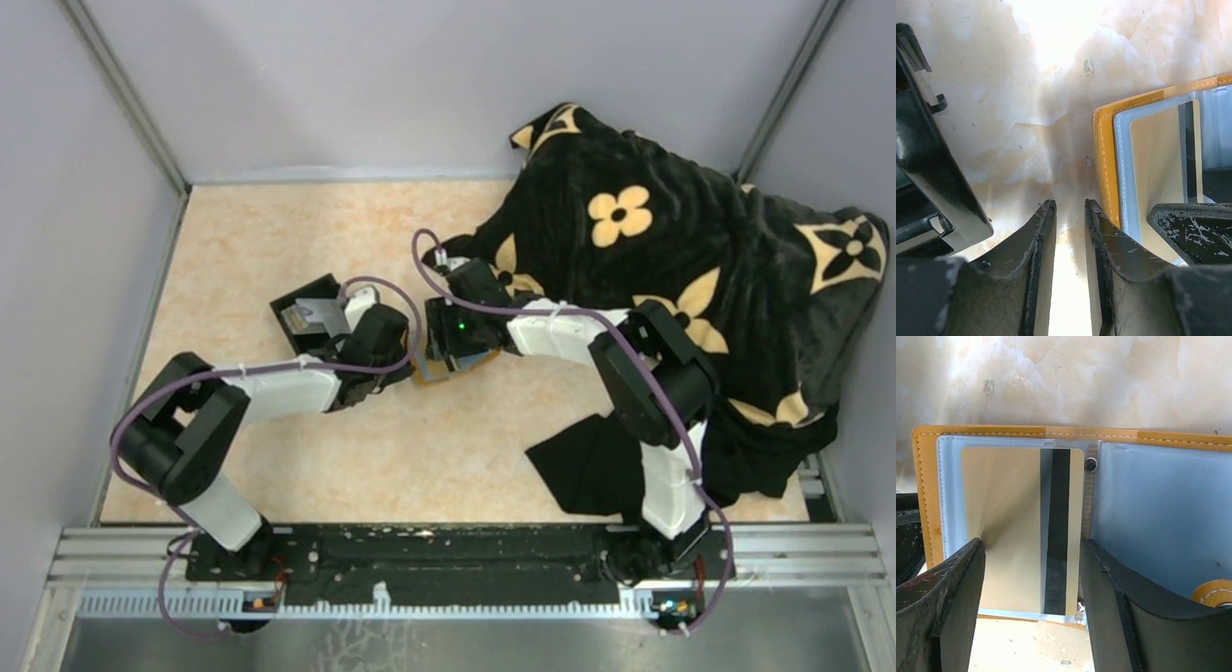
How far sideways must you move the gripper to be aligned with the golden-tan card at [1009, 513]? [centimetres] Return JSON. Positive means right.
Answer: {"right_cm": -1.1}
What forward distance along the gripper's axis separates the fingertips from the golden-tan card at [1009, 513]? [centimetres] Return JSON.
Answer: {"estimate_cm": 0.8}
